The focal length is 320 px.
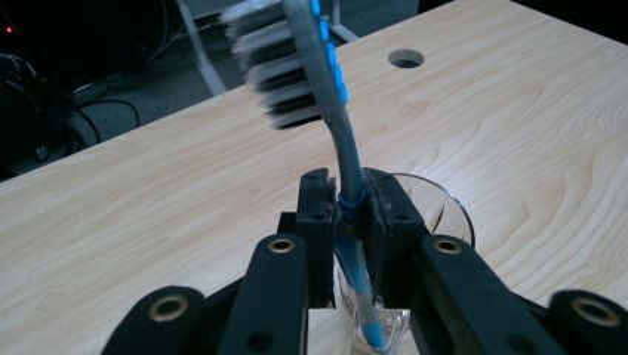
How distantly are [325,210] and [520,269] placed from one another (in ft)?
0.819

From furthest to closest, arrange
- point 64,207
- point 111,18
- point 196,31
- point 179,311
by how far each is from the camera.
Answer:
point 196,31
point 111,18
point 64,207
point 179,311

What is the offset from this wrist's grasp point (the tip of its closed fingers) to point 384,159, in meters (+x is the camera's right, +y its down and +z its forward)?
(0.065, -0.027, 0.228)

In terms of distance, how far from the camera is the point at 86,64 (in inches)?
59.97

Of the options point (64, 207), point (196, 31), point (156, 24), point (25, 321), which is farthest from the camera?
point (156, 24)

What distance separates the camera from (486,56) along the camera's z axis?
44.2 centimetres

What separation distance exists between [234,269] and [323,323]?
88mm

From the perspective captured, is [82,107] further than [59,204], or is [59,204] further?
[82,107]

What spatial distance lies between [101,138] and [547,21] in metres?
1.542

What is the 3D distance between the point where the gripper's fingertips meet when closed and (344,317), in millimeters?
167

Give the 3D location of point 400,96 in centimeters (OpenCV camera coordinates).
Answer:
(10.8, -10.2, 40.2)

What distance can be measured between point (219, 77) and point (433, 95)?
135.4 cm

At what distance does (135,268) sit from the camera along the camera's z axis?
0.283m

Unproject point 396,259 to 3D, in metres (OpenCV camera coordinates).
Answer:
(0.020, 0.020, 0.077)

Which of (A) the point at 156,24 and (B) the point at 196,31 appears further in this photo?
(A) the point at 156,24

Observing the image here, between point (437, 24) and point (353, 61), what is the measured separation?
16.6 cm

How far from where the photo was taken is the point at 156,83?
5.203 feet

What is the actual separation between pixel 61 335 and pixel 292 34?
308 millimetres

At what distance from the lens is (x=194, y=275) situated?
275 mm

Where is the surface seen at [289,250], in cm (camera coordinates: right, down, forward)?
(-0.6, 1.6, 7.2)

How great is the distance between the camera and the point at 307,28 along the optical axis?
72mm

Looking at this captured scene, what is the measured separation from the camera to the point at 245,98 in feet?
1.378

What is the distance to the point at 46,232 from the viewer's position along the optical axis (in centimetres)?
31.1

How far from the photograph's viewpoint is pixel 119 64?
4.830ft

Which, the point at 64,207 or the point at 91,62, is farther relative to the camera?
the point at 91,62

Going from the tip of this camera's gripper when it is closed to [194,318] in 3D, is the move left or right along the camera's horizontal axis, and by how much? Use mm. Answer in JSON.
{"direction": "left", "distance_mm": 30}

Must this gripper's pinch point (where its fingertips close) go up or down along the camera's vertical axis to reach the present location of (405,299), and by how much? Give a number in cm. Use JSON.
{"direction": "down", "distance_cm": 2.3}
